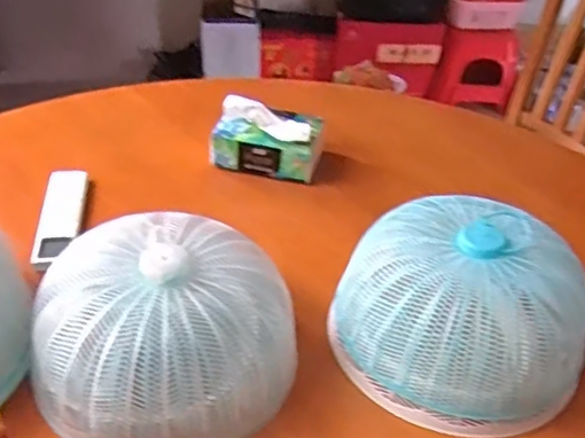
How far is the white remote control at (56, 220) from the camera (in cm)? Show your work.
Opposite edges: (66, 170), (43, 271)
Physical size across the view ≈ 12.4 cm
Apparent size = √((66 − 43)² + (271 − 170)²) = 104 px
Focal length ≈ 680 px
Depth = focal length × physical size ÷ apparent size = 680 × 12.4 ÷ 104 = 81.1 cm
